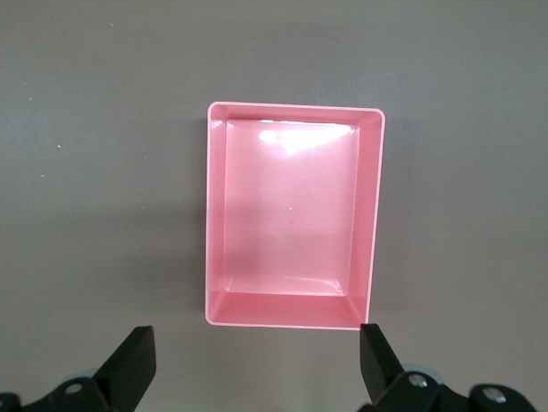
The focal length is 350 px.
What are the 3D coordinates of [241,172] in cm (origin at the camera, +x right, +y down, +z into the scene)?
(-5.4, -5.6, 58.0)

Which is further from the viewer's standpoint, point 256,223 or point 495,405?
point 256,223

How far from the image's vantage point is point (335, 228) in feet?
1.944

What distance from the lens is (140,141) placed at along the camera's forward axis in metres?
0.573

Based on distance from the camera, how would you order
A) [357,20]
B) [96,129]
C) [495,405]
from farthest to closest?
[96,129]
[357,20]
[495,405]

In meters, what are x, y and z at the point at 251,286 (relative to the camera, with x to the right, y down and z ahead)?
(-0.040, 0.141, 0.613)

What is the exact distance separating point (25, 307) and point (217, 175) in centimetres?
43.4

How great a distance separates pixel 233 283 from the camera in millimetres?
612

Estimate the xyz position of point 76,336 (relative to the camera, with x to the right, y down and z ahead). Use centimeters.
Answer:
(-35.6, 23.6, 63.0)

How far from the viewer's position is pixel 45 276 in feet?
2.016

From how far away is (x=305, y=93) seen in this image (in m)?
0.554

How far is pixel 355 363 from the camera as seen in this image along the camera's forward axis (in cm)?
62.5

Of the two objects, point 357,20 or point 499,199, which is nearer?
point 357,20

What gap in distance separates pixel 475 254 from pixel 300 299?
1.027ft

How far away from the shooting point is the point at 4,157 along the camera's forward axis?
582 millimetres

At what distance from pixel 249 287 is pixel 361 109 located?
35.0 cm

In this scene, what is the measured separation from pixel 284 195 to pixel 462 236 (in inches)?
12.32

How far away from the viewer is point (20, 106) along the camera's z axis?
568 millimetres

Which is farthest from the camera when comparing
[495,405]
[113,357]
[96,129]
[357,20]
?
[96,129]

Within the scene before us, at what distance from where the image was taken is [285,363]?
0.628 m

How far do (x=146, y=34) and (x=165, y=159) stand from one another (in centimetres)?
19.7

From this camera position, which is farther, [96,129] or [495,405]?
[96,129]

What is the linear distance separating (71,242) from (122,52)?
32.9cm
